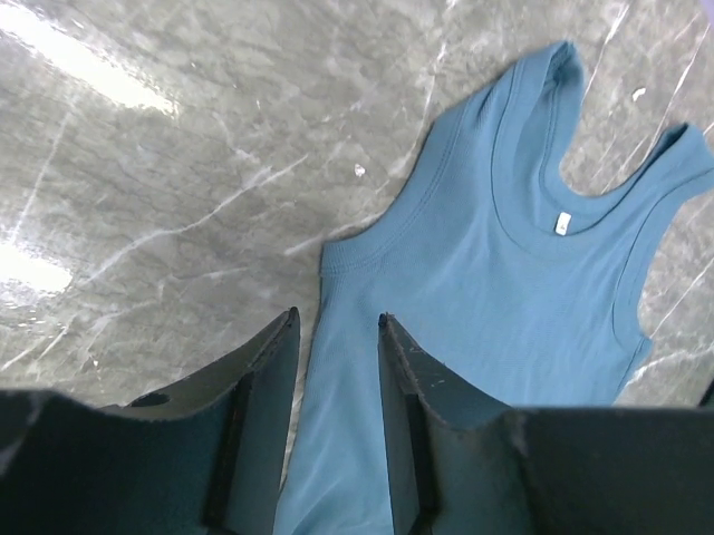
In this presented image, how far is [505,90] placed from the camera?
10.63 inches

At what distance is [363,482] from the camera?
335mm

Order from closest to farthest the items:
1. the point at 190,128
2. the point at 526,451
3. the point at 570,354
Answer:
the point at 526,451 → the point at 190,128 → the point at 570,354

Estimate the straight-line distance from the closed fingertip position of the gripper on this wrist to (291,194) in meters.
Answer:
0.120

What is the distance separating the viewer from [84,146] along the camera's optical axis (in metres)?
0.199

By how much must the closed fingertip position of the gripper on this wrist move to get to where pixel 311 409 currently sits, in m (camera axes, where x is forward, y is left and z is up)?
(0.146, 0.024, -0.077)

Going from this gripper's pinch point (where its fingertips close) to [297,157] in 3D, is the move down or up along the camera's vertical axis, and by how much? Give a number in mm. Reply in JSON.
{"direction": "up", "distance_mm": 81}

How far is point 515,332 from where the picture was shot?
363 millimetres

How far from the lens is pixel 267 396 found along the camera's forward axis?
98mm

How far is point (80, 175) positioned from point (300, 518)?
0.270 m

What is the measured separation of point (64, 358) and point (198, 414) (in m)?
0.202

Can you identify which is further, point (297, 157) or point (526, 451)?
point (297, 157)

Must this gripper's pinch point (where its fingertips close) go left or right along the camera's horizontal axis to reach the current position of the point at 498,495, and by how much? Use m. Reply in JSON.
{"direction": "right", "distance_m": 0.018}

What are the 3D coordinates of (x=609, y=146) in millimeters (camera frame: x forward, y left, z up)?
(351, -206, 101)

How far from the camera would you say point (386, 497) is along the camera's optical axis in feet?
1.149

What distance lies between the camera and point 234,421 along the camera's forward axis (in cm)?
7.4

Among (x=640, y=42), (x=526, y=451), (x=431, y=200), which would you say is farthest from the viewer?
(x=640, y=42)

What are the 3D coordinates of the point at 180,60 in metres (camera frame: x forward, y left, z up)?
(0.206, 0.084, 0.100)

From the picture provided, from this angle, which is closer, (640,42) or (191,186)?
(191,186)

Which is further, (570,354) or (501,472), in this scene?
(570,354)

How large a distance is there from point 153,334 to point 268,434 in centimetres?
16.3

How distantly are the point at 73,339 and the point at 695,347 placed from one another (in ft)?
2.032

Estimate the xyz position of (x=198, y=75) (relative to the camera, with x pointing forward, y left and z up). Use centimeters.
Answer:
(21.1, 7.7, 9.5)

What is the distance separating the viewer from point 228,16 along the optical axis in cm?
21.0

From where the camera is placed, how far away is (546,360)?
39.2 cm

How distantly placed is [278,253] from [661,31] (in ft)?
1.138

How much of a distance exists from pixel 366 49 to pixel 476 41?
0.078 meters
